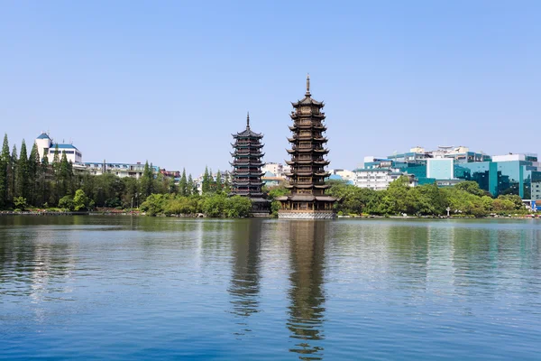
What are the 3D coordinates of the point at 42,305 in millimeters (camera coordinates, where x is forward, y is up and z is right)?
(18750, -4086, -7448)

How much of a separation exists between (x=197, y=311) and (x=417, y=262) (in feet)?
58.2

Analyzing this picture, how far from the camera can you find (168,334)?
1532 centimetres

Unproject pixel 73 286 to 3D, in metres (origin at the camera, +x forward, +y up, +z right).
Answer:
(22.41, -4.14, -7.70)

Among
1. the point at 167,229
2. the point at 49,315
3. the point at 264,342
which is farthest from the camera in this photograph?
the point at 167,229

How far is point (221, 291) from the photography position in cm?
2156

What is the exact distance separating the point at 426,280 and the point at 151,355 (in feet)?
49.8

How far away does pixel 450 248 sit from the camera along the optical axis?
1647 inches

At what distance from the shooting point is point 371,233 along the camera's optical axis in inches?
2392

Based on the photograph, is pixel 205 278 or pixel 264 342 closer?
pixel 264 342

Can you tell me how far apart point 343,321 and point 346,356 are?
3277 millimetres

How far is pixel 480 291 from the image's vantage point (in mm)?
22625

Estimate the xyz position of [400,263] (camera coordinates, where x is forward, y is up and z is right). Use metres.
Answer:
(31.73, -4.57, 7.21)

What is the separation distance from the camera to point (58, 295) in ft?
67.2

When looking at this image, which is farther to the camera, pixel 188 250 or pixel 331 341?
pixel 188 250

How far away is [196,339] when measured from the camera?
14.8m

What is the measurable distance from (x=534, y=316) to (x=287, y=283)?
370 inches

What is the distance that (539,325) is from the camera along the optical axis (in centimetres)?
1670

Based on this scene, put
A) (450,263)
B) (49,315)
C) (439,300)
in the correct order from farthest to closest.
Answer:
(450,263)
(439,300)
(49,315)

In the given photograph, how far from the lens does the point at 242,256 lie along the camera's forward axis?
3406 centimetres

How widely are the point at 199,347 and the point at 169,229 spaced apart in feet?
170

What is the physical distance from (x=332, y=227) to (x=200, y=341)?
59.4 metres

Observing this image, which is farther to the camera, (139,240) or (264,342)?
(139,240)
